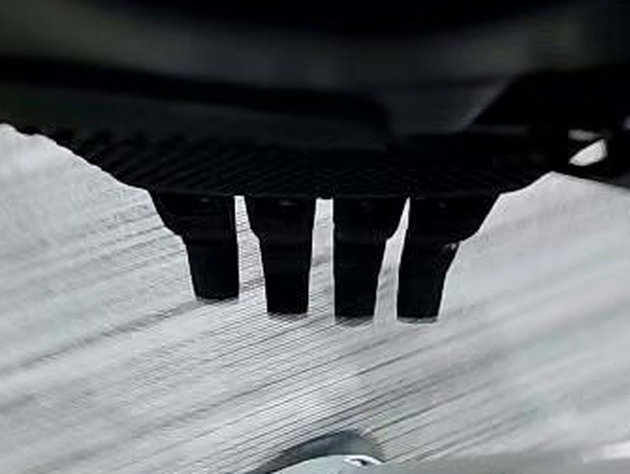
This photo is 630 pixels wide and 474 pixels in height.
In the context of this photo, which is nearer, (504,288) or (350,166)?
(350,166)

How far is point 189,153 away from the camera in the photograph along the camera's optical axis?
6.6 cm

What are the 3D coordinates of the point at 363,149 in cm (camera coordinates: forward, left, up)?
(6.2, -0.5, 0.9)

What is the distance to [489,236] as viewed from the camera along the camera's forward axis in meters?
0.64

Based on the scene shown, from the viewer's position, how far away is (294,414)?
0.59 metres

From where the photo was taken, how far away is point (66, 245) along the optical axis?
62.2cm

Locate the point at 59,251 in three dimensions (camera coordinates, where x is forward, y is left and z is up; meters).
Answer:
(0.621, 0.268, -0.017)

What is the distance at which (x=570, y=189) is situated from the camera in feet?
2.14

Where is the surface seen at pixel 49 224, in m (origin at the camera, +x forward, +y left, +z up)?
(0.627, 0.278, 0.010)

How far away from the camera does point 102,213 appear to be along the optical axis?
24.87 inches

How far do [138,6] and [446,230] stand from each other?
82mm

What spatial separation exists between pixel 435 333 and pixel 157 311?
11.86 inches

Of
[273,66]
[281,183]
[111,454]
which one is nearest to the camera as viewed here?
[273,66]

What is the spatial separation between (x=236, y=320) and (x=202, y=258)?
42.9 centimetres

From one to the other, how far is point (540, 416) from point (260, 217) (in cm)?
56.4

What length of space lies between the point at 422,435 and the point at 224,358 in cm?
22.9

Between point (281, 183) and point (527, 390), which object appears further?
point (527, 390)

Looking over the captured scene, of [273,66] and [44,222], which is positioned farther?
[44,222]

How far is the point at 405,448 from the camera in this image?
579mm

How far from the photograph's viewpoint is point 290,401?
589mm

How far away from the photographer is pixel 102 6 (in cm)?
4.9

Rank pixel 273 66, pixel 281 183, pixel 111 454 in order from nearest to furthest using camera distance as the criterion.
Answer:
pixel 273 66
pixel 281 183
pixel 111 454

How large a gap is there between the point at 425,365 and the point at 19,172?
0.48 meters
